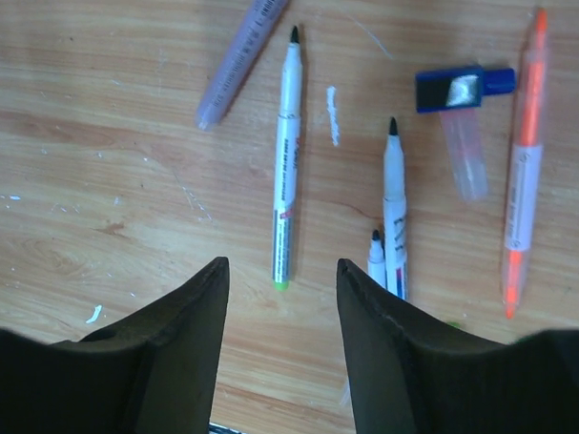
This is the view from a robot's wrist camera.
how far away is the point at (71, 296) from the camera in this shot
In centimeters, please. ~28.6 cm
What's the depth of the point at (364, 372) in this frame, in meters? ~0.099 m
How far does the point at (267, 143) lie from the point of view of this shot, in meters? ~0.176 m
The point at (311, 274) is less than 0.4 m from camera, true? yes
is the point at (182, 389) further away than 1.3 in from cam yes
